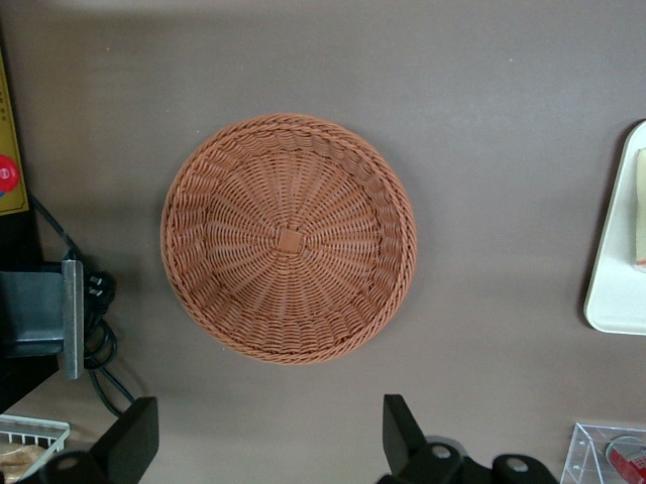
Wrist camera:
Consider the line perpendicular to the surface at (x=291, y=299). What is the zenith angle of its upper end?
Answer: Around 5°
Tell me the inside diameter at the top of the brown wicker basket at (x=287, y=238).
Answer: Around 27 cm
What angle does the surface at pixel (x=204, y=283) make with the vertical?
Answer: Around 37°
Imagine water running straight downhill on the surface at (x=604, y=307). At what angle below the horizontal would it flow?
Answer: Around 0°
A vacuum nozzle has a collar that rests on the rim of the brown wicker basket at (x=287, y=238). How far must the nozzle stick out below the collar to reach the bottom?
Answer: Around 4 cm
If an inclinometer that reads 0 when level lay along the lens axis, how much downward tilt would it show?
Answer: Around 76°
